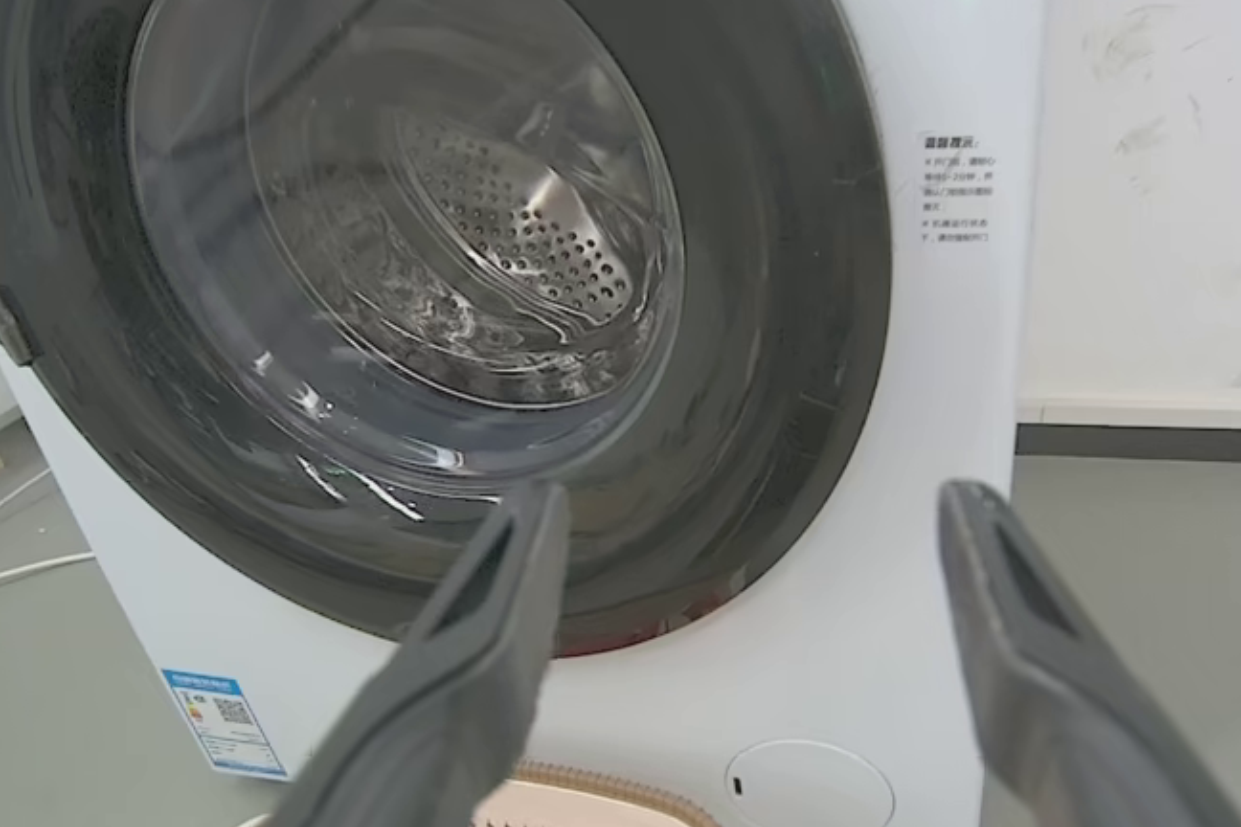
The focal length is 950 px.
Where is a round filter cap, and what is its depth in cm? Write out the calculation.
Location: (811, 785)
Edges: (730, 784), (894, 804)
Size in pixels = √((894 − 730)² + (804 − 784)²) = 165 px
True size ≈ 11.1 cm
Distance = focal length × true size / size in pixels = 950 × 11.1 / 165 = 63.9 cm
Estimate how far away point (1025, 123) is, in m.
0.390
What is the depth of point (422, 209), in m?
0.519
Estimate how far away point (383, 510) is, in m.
0.562
